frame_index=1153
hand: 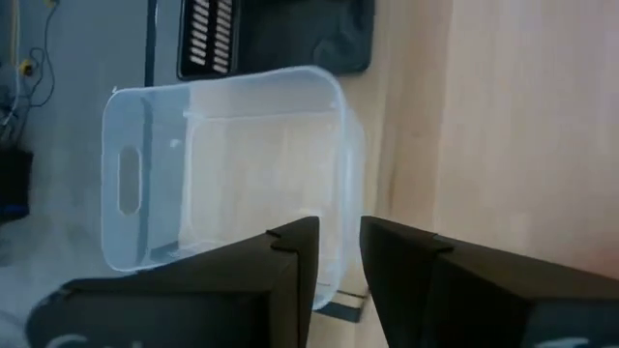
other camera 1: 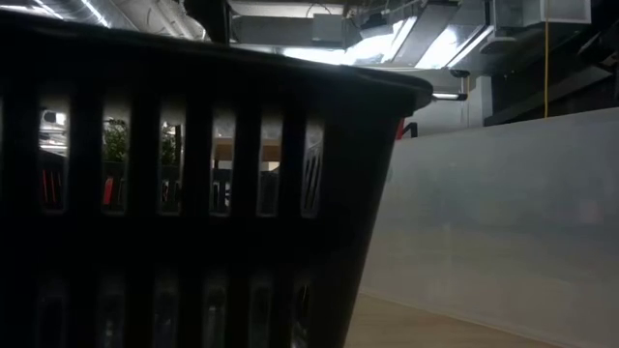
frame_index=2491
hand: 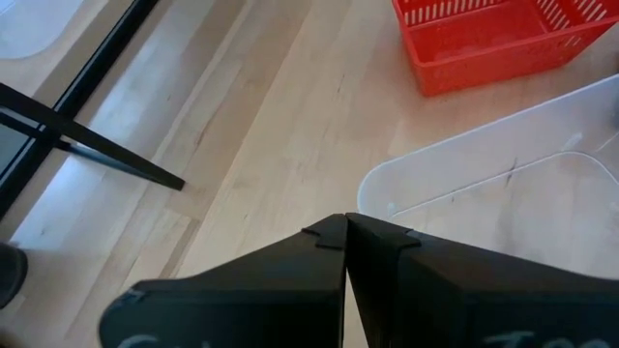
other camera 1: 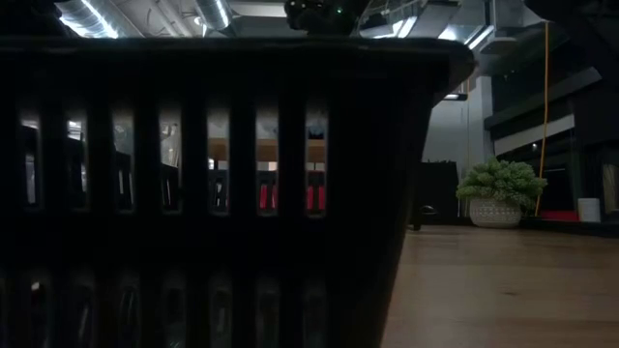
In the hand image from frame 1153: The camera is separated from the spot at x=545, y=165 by three hundred fifteen millimetres.
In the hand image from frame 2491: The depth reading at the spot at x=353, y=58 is three hundred twenty-nine millimetres.
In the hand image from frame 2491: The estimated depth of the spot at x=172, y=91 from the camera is three hundred fifty-eight millimetres.
